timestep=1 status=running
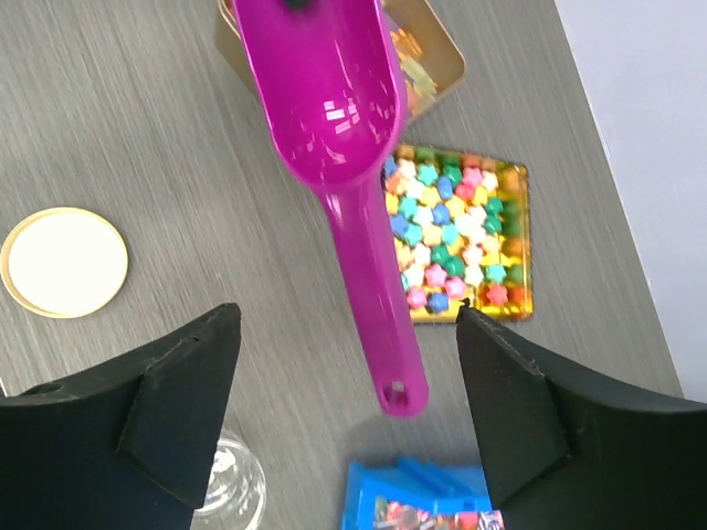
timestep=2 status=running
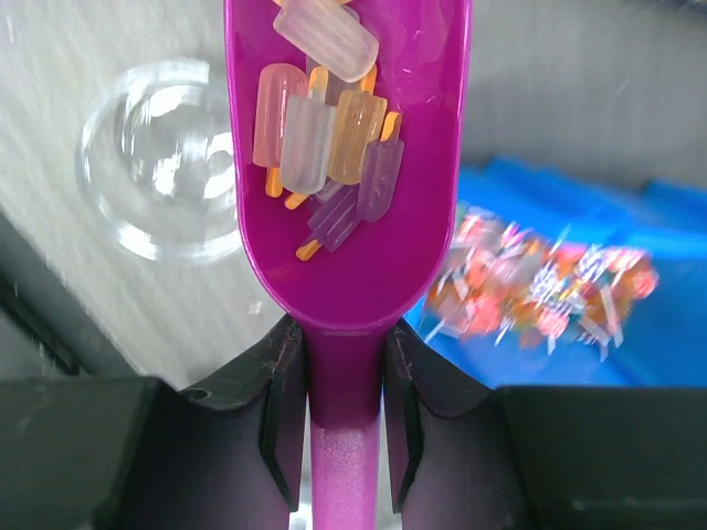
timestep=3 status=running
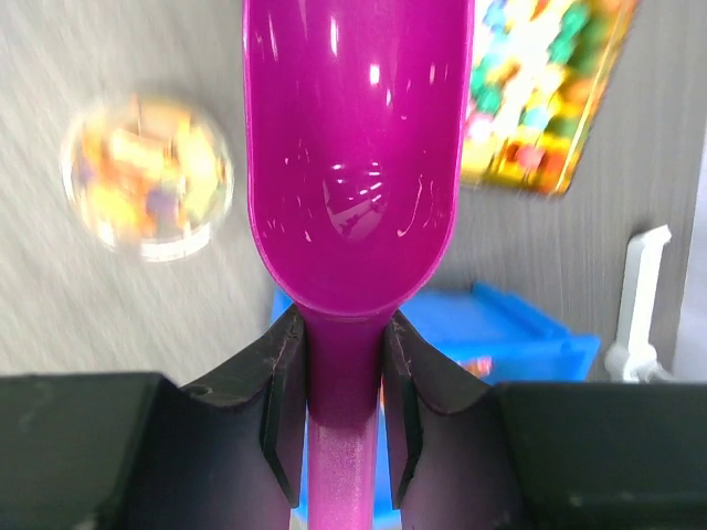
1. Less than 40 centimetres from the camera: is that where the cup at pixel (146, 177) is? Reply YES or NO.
YES
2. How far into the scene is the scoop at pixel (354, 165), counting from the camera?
13.8 centimetres
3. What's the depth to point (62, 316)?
28.5 centimetres
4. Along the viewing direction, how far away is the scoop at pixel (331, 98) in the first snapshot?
17.9 centimetres
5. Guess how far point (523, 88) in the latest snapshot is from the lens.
32.7 centimetres
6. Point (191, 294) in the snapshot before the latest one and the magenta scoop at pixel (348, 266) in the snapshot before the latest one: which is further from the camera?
Point (191, 294) in the snapshot before the latest one
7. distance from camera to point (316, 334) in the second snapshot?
11.7 centimetres
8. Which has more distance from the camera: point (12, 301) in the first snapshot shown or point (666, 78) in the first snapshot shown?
Point (666, 78) in the first snapshot shown
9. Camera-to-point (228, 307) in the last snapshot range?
32.7 centimetres
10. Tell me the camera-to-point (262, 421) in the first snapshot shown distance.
38.5 centimetres
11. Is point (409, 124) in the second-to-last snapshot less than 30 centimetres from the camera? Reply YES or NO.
YES
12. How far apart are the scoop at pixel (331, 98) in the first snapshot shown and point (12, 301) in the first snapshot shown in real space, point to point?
31.0 centimetres
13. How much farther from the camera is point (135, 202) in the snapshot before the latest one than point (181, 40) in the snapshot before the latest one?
3.6 centimetres
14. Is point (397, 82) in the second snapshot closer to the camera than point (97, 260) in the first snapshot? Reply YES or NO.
YES
